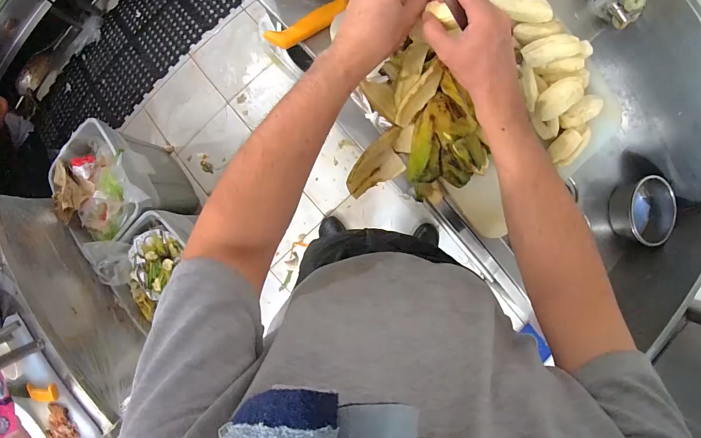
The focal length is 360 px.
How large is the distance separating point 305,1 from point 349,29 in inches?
9.78

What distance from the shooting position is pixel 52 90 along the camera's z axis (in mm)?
1202

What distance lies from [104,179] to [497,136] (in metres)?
1.02

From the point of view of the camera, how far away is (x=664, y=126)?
1.872 ft

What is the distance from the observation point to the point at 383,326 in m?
0.29

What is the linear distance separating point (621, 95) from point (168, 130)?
1509 millimetres

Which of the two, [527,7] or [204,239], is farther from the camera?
[527,7]

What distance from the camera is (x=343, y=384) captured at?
22.6 centimetres

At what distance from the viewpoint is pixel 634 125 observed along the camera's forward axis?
2.148 feet

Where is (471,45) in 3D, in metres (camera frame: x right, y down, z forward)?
(0.111, -0.160, 0.292)

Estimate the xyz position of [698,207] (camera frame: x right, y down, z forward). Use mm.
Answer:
(883, -16, 589)

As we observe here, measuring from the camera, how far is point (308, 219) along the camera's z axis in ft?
4.28

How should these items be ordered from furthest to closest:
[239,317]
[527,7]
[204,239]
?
[527,7] → [204,239] → [239,317]

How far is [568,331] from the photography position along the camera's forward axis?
0.26m

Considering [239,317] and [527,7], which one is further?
[527,7]

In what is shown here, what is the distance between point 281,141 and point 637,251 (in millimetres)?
905

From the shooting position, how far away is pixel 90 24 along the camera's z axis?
113.9 centimetres

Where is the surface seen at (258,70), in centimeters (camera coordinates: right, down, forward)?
(-36.6, -57.2, 128.3)

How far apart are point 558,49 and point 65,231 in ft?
4.12

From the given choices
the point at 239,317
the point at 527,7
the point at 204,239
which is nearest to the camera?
the point at 239,317

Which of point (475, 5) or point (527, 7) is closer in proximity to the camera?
point (475, 5)

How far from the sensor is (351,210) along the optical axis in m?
1.28

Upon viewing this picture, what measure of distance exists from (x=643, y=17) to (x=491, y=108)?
19.53 inches
